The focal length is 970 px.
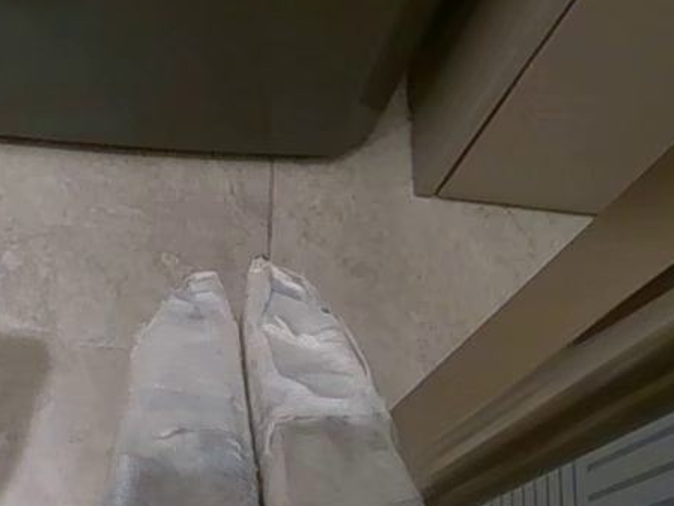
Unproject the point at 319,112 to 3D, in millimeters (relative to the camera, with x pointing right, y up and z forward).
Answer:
(-19, 116, 830)

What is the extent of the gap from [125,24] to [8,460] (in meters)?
0.35

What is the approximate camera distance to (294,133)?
33.67 inches

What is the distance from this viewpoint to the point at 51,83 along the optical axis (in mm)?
767

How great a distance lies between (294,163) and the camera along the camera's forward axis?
35.68 inches

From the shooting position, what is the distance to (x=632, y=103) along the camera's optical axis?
0.79 meters

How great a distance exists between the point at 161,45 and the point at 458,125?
255mm

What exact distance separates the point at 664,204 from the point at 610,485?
3.97 inches

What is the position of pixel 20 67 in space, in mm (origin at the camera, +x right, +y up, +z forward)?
(-248, 147, 745)

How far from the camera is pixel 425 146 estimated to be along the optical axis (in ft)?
2.99

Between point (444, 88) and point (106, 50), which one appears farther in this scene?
point (444, 88)

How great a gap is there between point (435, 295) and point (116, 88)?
32.9cm

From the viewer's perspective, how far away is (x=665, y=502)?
12.74 inches

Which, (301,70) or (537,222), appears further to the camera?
(537,222)

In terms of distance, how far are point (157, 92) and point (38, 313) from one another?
20.7 centimetres

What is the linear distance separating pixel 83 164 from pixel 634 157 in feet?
1.52

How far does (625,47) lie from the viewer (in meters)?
0.73

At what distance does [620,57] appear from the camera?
2.437 ft

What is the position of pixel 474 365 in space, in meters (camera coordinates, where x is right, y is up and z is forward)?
(0.058, -0.050, 0.447)

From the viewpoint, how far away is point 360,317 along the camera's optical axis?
0.86m
